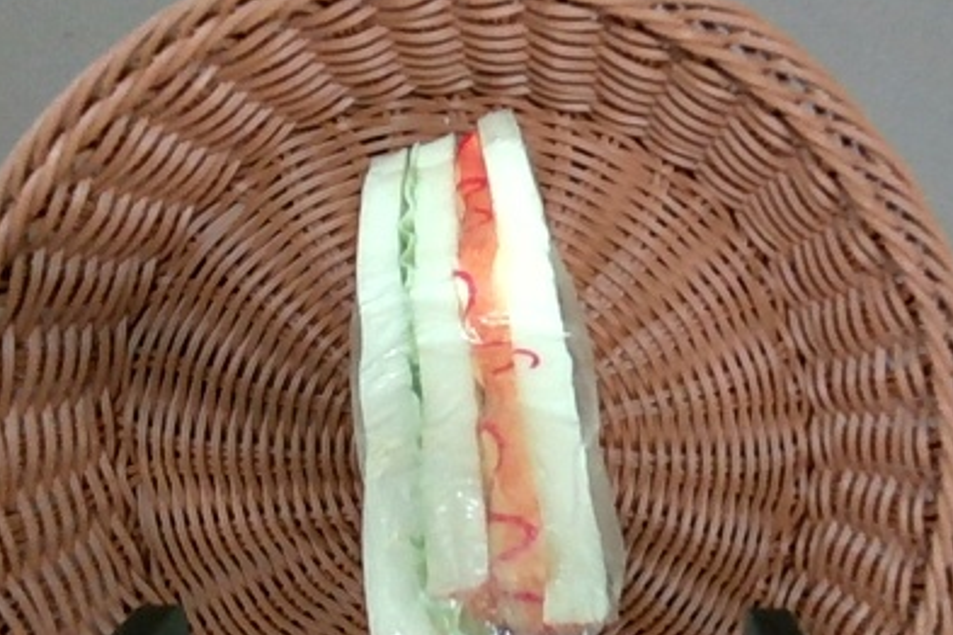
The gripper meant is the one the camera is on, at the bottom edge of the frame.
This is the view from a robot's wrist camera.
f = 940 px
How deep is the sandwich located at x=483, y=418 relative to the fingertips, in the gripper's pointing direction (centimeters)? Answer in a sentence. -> Along the gripper's pointing direction, the sandwich located at x=483, y=418 lies ahead of the fingertips by 4.4cm.
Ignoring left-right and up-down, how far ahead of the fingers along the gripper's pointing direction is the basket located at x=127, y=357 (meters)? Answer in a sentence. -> Counting only the direction the gripper points, the basket located at x=127, y=357 is ahead of the jaw tips by 0.134m.
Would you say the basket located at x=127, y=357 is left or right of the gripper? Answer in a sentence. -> The lateral correction needed for the basket located at x=127, y=357 is to the left.
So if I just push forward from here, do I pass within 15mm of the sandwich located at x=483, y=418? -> No.
